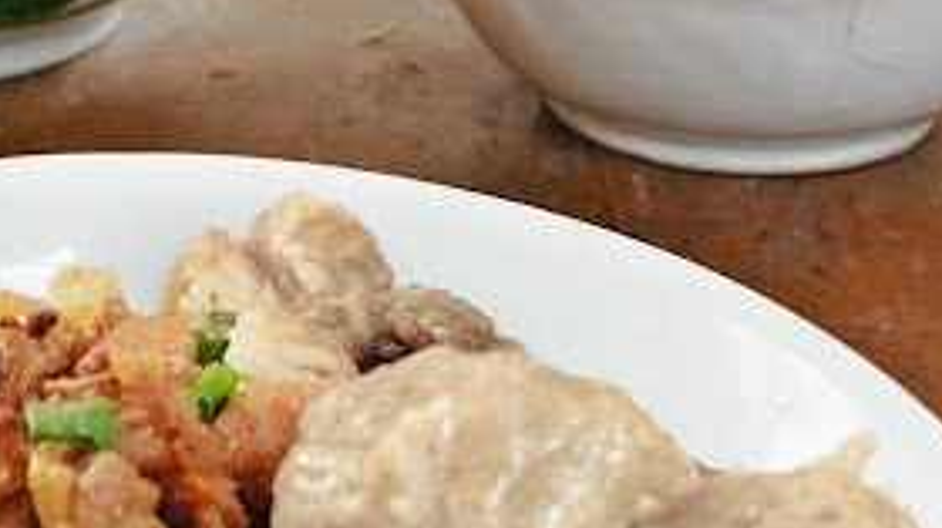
**Pixel x=48, y=358 or the bowl foot base @ x=748, y=146: which one is farther away from the camera?
[1] the bowl foot base @ x=748, y=146
[2] pixel x=48, y=358**
1

**Estimate the camera's range to pixel x=38, y=270.
[1] 423 millimeters
[2] 212 millimeters**
1

**Please tell me the depth of pixel x=772, y=213 as seen from the camera.
[1] 157 millimeters
[2] 90 millimeters
[3] 275 millimeters
[4] 479 millimeters**
4

**what depth is pixel x=684, y=196 at
[1] 274 millimeters
[2] 854 millimeters
[3] 484 millimeters
[4] 155 millimeters**
3

**Measure how far pixel x=48, y=358 and the bowl foot base @ x=748, y=146 are from each other.
[1] 301 millimeters
[2] 600 millimeters
[3] 151 millimeters**
3

